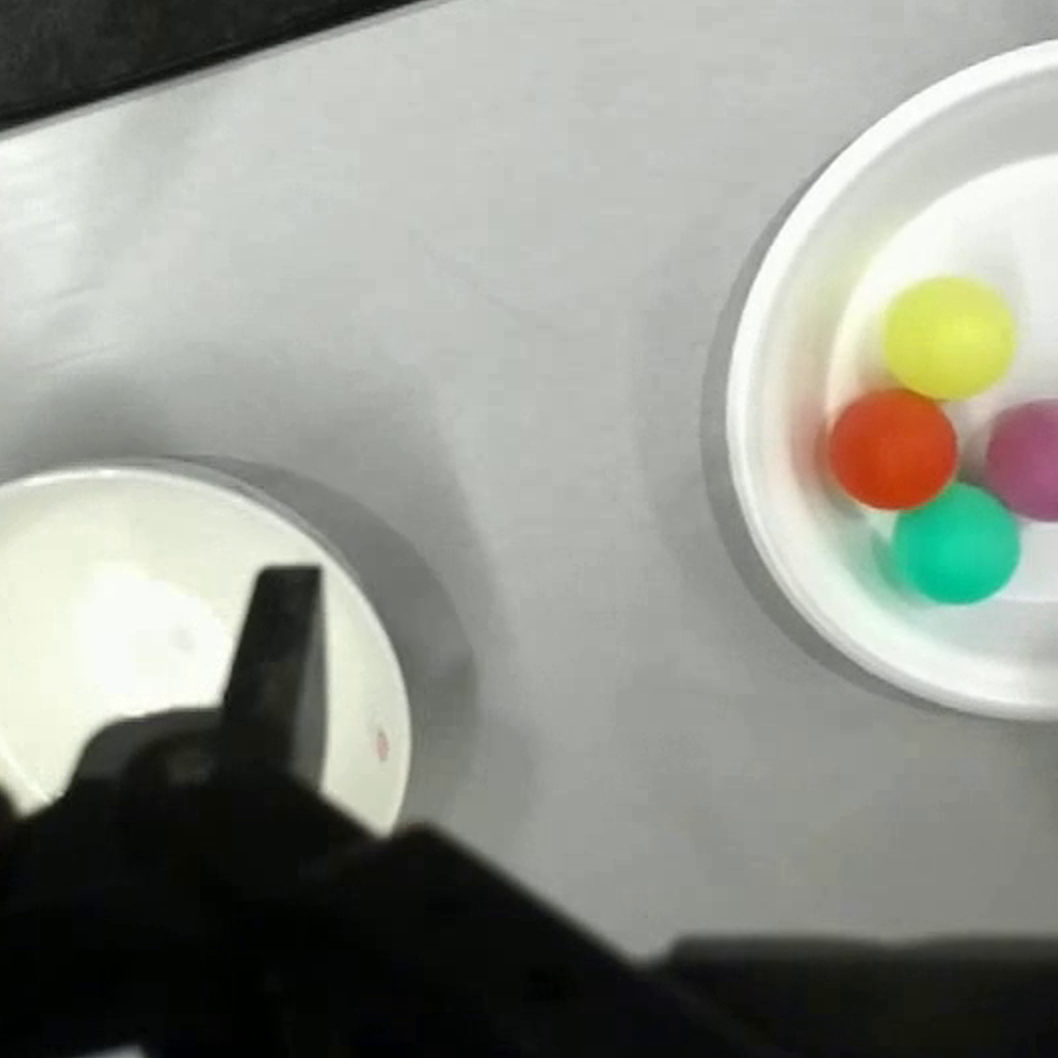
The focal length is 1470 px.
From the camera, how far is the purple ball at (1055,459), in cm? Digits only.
44.8
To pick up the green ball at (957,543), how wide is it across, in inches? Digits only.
1.6
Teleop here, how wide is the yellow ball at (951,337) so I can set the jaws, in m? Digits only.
0.040
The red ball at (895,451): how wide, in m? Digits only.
0.039
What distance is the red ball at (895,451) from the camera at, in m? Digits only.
0.452
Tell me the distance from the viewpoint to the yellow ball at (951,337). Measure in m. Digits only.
0.448
